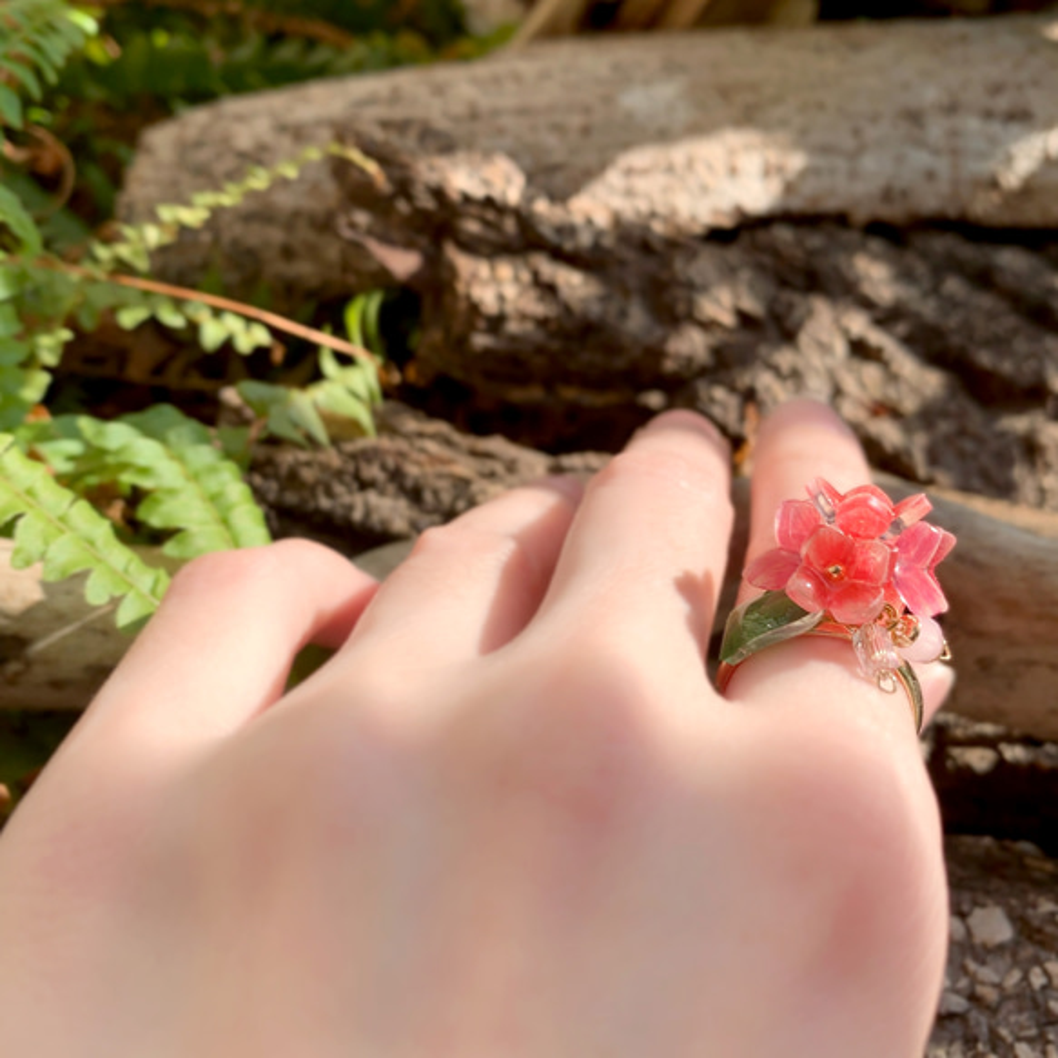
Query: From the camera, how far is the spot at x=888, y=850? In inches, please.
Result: 6 in.
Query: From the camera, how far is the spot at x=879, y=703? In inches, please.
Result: 7 in.
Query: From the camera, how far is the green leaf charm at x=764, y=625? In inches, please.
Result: 7 in.
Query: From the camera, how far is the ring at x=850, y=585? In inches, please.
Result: 7 in.
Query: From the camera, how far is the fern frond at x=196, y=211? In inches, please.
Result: 11 in.
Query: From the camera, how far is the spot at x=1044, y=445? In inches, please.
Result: 12 in.
